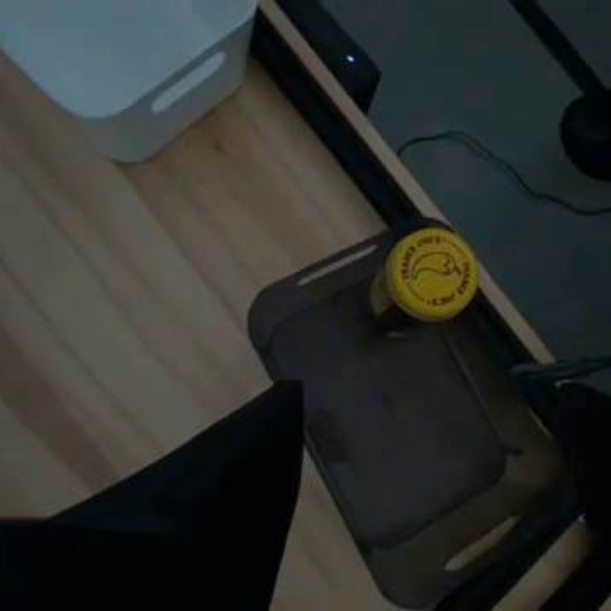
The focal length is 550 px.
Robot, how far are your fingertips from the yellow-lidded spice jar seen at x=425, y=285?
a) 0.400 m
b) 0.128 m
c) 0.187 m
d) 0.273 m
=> c
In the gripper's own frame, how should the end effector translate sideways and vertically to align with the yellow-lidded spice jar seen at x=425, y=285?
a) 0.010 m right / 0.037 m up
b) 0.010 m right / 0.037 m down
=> b
